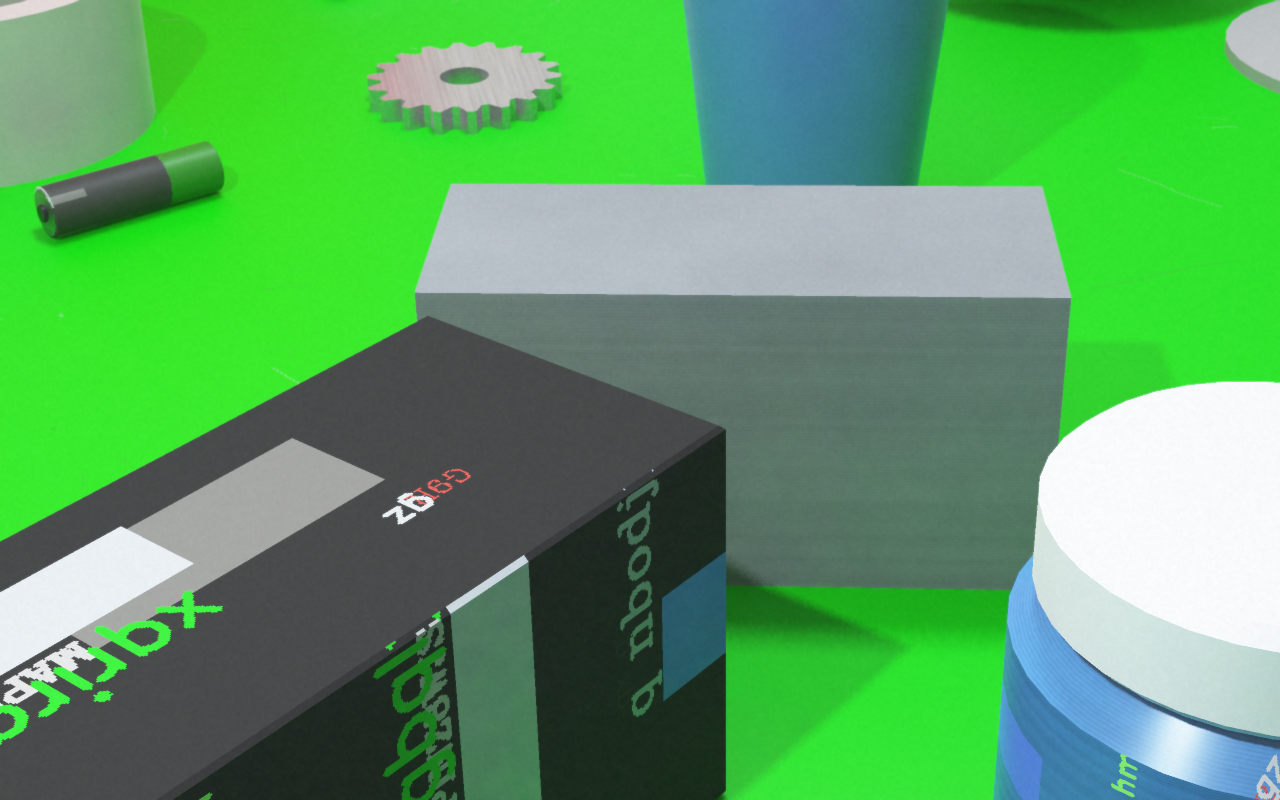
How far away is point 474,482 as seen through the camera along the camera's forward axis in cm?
31.8

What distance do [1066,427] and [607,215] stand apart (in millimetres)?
121

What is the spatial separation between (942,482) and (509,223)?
9.9 centimetres

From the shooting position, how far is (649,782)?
0.35 meters

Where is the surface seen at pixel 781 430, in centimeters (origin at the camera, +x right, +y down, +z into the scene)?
(2.7, 0.6, 40.5)

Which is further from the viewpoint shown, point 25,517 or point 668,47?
point 668,47

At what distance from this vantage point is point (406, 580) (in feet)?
0.97

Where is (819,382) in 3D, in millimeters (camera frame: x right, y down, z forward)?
(34, -3, 399)

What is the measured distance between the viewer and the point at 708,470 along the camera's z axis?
33.2 cm

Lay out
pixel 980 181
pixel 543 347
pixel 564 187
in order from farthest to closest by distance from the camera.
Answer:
pixel 980 181 → pixel 564 187 → pixel 543 347

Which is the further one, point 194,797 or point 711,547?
point 711,547

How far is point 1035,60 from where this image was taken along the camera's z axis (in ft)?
2.21

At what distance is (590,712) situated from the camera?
326 millimetres

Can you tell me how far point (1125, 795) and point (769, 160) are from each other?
30.9cm

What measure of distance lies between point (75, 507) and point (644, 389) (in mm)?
123

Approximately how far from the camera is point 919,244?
409 millimetres

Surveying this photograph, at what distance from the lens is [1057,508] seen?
250 millimetres

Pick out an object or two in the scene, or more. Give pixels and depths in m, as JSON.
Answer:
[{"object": "battery", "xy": [128, 189], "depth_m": 0.575}]
